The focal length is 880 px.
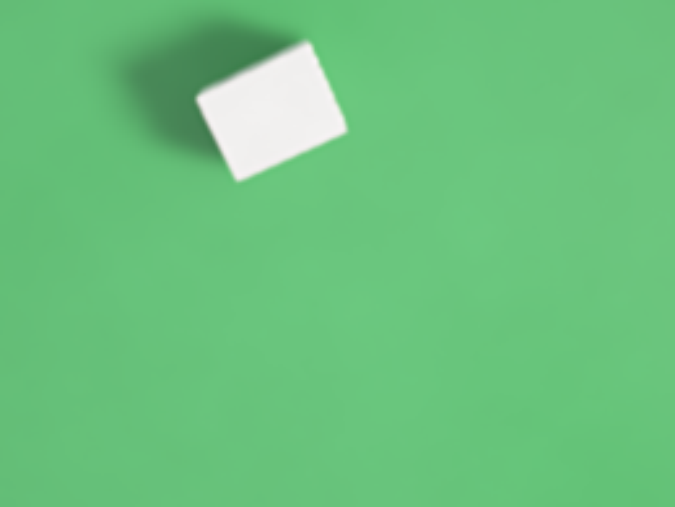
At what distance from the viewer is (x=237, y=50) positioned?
0.995ft

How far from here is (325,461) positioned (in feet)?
1.176

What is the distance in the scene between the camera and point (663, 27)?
30.9 centimetres

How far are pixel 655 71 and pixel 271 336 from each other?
0.544ft

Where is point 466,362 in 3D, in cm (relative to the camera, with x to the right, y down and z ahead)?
(4.9, 4.2, 34.7)

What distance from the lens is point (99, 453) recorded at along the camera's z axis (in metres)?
0.353

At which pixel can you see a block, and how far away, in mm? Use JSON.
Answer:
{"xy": [271, 110], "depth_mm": 292}

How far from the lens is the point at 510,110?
12.43 inches

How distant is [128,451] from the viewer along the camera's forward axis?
0.353m

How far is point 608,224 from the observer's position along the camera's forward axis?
33.1 cm

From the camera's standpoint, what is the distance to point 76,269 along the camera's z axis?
1.070 feet

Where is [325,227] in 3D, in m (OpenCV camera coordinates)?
(-0.005, -0.010, 0.326)
